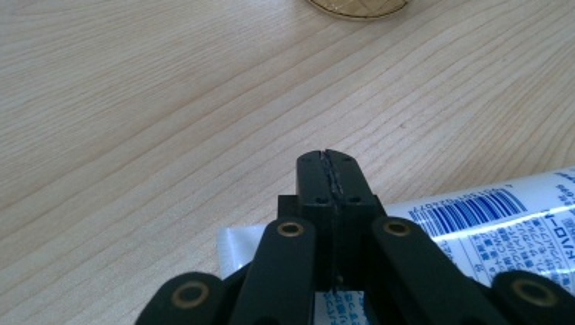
<question>Say which is more distant from the camera: the white toothpaste tube located at (509,219) or the surface at (458,34).</question>
<answer>the surface at (458,34)</answer>
<question>Depth reading at the surface at (52,287)? No need to be exact.</question>
<answer>115 mm</answer>
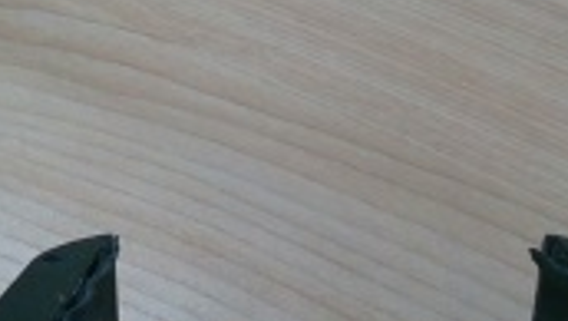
<question>Say which is more distant from the camera: the surface at (397,319) or the surface at (41,127).</question>
<answer>the surface at (41,127)</answer>
<question>Depth reading at the surface at (229,4)? No need to be exact.</question>
<answer>221 mm</answer>
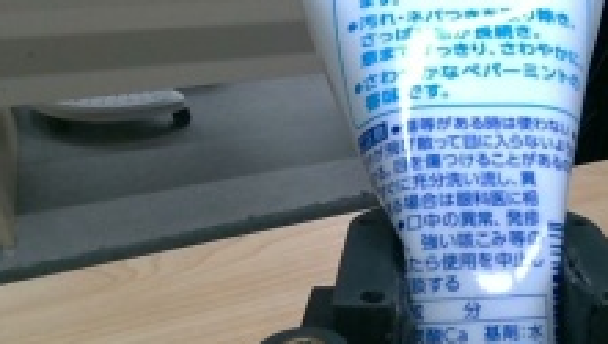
<question>Say which is more distant from the camera: the surface at (306,210) or the surface at (460,45).</question>
<answer>the surface at (306,210)</answer>
<question>Depth reading at the toothpaste tube located at (469,169)? No need to be exact.</question>
<answer>86 mm</answer>
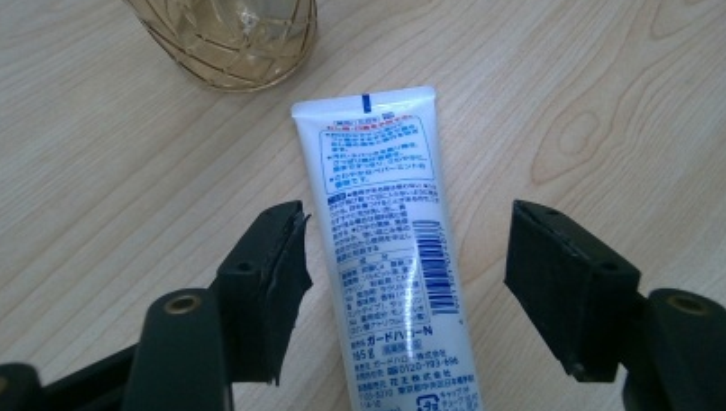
<question>Say which is more distant from the camera: the surface at (319,141) or the white tube located at (393,262).</question>
<answer>the surface at (319,141)</answer>
<question>Depth reading at the surface at (217,255)? No need to be exact.</question>
<answer>160 mm</answer>
